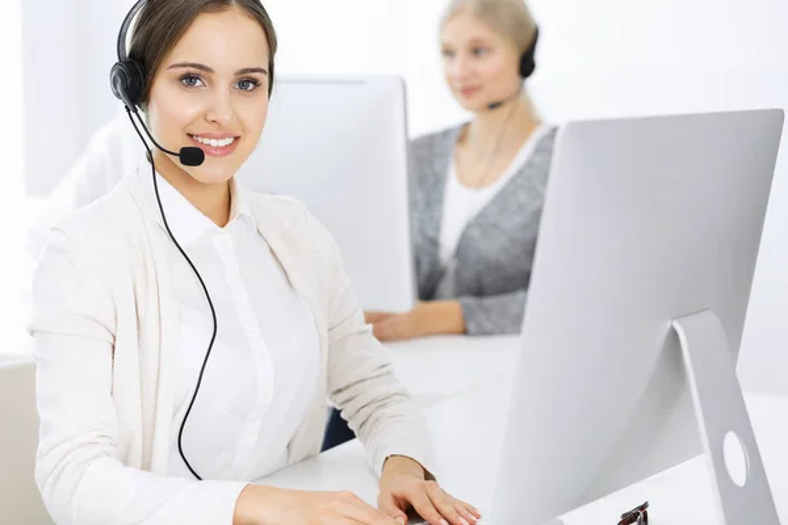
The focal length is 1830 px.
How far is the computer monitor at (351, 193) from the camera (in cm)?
243.7
